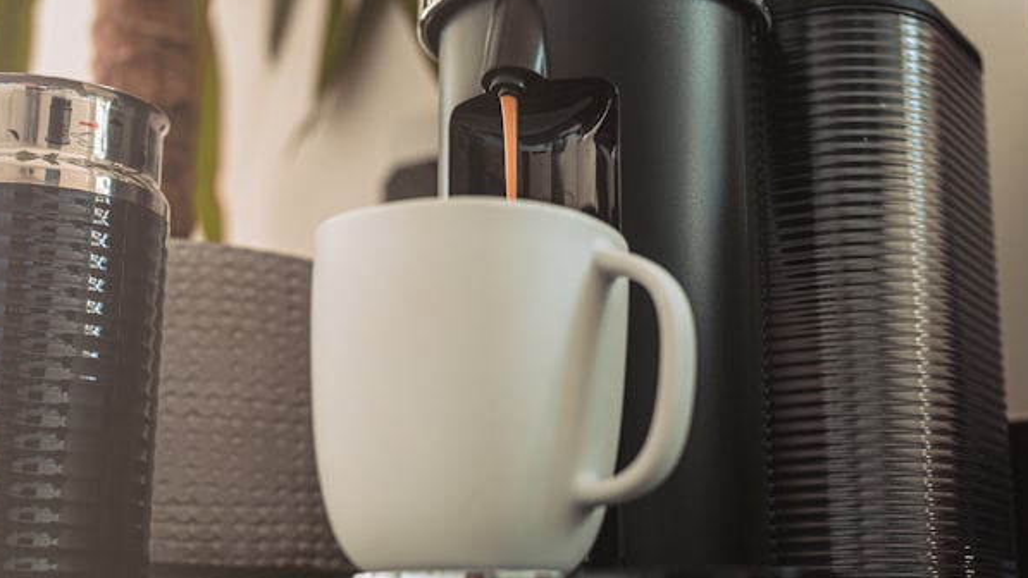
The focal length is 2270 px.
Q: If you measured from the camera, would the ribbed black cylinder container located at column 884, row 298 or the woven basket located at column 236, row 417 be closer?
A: the ribbed black cylinder container
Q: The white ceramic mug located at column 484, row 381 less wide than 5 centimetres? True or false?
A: false
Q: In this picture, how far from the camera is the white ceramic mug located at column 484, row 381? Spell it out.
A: sixty-one centimetres
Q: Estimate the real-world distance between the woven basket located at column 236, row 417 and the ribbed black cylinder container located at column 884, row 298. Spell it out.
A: twenty-five centimetres
